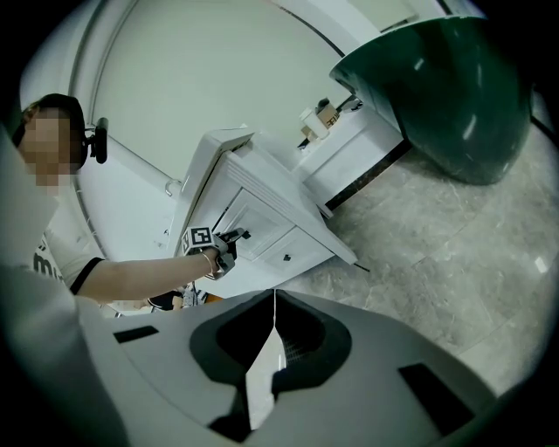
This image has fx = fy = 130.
Comparing how far the surface at (231, 185) and the surface at (324, 278) are from the camera, the farther is the surface at (324, 278).
The scene depth at the surface at (266, 154) is 65 centimeters.
Of the surface at (380, 306) and the surface at (346, 138), the one farther from the camera is the surface at (346, 138).
